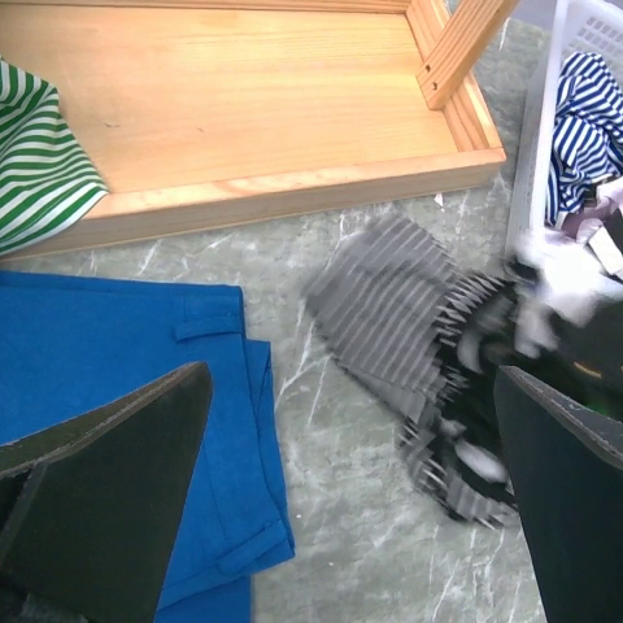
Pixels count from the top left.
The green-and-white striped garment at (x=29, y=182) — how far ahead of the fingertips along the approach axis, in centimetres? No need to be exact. 20 centimetres
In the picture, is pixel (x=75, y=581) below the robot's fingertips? yes
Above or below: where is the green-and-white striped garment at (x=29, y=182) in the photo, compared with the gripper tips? above
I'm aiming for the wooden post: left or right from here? right
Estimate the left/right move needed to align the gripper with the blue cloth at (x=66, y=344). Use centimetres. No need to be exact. 20 centimetres to the left
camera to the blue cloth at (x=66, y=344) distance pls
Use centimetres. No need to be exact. 34 centimetres
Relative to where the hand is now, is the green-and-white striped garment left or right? left
